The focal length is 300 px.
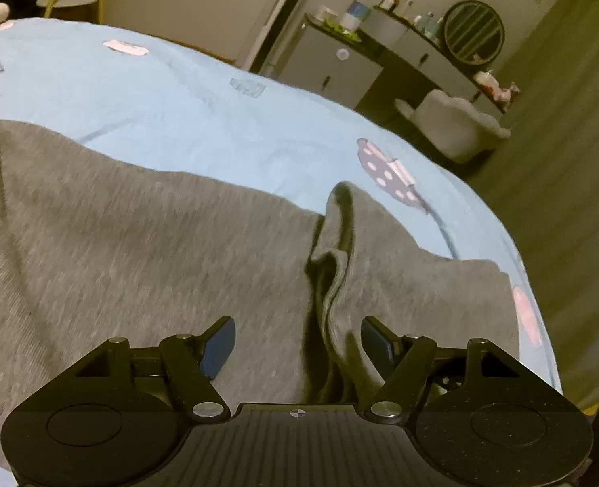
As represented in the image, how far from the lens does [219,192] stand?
20.4 centimetres

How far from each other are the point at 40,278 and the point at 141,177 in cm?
9.7

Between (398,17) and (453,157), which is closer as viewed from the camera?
(398,17)

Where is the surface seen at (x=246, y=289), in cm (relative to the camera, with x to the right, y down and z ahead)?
(-3.3, 2.9, 18.6)

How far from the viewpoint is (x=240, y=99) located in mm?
370

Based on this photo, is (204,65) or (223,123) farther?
(204,65)

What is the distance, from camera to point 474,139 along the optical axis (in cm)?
117.7

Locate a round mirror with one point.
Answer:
(473, 32)

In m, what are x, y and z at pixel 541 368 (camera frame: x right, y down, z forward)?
(0.447, 0.226, 0.389)

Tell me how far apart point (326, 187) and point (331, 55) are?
111.4cm

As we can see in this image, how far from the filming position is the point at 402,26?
3.417ft

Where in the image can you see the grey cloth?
[332,273]

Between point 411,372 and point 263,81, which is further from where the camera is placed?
point 263,81

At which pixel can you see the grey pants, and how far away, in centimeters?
(134, 257), 16.1 centimeters

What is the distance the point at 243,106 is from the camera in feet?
1.19

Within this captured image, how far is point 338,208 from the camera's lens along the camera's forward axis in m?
0.23

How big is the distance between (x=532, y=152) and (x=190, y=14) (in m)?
1.92

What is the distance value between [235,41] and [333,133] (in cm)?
139.6

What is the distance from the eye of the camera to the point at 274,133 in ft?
1.16

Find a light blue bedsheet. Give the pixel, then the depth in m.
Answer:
[175,103], 0.293 m

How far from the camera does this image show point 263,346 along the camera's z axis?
179 millimetres
